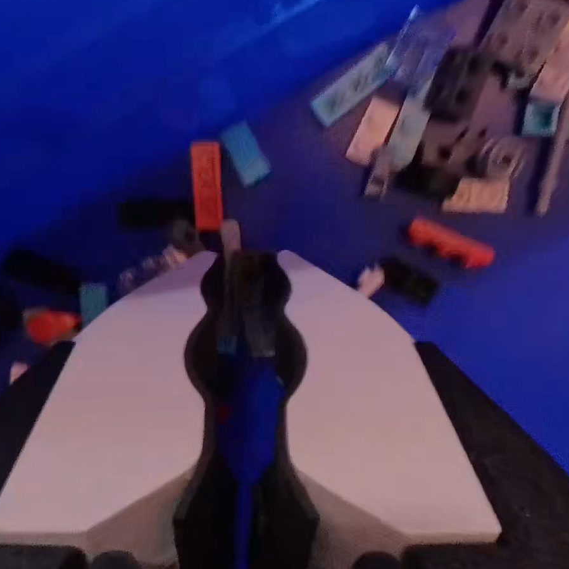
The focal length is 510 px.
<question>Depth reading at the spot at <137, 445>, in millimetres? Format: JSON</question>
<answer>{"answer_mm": 73}</answer>
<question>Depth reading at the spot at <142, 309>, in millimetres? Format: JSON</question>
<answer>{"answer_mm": 102}</answer>
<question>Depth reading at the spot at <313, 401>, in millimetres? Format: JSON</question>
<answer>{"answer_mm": 83}</answer>
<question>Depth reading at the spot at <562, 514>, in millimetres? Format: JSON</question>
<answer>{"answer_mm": 69}</answer>
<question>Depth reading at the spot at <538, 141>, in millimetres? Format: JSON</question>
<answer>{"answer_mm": 146}</answer>
